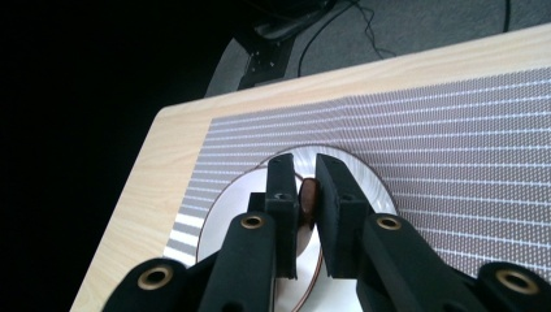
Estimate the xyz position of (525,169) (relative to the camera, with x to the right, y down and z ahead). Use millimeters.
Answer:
(164, 9, 184)

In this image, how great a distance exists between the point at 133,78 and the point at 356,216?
44.25 inches

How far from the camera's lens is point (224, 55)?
1.641 metres

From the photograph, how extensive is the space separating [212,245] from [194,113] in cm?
29.8

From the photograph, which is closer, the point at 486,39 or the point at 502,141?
the point at 502,141

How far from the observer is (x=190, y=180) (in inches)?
15.94

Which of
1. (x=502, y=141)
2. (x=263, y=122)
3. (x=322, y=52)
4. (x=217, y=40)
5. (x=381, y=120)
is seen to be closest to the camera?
(x=502, y=141)

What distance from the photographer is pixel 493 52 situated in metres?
0.227

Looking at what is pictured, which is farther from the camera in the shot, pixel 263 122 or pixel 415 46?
pixel 415 46

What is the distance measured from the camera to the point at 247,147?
359 millimetres

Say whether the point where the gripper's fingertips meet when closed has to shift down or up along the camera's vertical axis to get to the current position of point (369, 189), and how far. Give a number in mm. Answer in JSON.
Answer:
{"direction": "down", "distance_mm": 20}

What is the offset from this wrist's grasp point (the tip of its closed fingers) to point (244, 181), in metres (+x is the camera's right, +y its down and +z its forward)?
(-0.033, 0.014, 0.117)

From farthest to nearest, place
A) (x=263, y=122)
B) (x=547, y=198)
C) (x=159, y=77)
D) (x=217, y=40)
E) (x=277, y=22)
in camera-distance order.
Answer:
(x=277, y=22) → (x=217, y=40) → (x=159, y=77) → (x=263, y=122) → (x=547, y=198)

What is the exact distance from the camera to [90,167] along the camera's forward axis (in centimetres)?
84.0

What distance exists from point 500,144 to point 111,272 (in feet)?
1.680

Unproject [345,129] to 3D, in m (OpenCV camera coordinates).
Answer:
(0.070, -0.026, 0.282)

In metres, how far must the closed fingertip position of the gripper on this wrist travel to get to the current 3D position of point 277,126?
0.233

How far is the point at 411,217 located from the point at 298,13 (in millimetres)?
1511

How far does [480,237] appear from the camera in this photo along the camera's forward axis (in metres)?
0.183

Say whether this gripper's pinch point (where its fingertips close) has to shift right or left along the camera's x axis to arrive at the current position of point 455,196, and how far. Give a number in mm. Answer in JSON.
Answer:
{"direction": "right", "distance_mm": 121}

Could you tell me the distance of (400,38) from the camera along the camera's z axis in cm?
109.6

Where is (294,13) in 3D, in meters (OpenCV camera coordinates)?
(0.103, -0.759, 1.502)

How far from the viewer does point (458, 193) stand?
0.660ft

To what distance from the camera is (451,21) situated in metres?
0.997

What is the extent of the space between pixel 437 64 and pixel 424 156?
9.0 cm

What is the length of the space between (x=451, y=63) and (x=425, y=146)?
0.081 m

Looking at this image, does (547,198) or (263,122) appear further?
(263,122)
